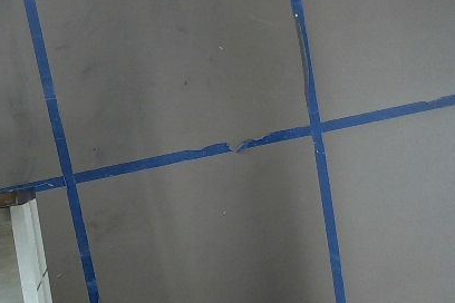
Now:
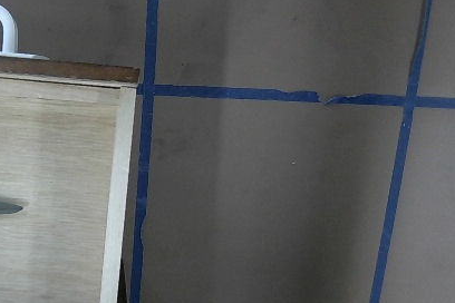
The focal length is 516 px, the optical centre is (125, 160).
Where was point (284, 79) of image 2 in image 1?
[192, 139]
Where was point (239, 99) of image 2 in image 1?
[155, 167]
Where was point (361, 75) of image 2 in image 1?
[262, 117]
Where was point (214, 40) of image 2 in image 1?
[117, 121]
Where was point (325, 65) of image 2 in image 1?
[225, 116]
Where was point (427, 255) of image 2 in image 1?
[380, 267]
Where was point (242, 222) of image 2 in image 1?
[192, 280]
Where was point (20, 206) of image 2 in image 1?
out of view
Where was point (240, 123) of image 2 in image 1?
[163, 188]
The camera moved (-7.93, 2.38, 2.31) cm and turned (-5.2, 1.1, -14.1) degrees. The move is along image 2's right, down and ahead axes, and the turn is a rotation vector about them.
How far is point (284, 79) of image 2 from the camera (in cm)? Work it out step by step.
In image 1: (192, 139)
Lens distortion: small
With the camera's turn undone = (192, 139) rotated by (5.2, -1.1, 14.1) degrees = (191, 108)
Shift in x = 191 − 284 = -93 px
Pixels from centre = 191 − 125 = 66 px
Depth = (focal length × move right − pixels from centre × move ahead) ÷ shift = (516 × (-7.93) − 66 × 2.31) ÷ (-93) = (-4091.88 − 152.46) ÷ (-93) = -4244.34 ÷ (-93) = 45.6 cm
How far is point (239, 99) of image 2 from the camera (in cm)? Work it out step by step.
In image 1: (155, 167)
Lens distortion: small
With the camera's turn undone = (155, 167) rotated by (5.2, -1.1, 14.1) degrees = (148, 126)
Shift in x = 148 − 239 = -91 px
Pixels from centre = 148 − 125 = 23 px
Depth = (focal length × move right − pixels from centre × move ahead) ÷ shift = (516 × (-7.93) − 23 × 2.31) ÷ (-91) = (-4091.88 − 53.13) ÷ (-91) = -4145.01 ÷ (-91) = 45.5 cm
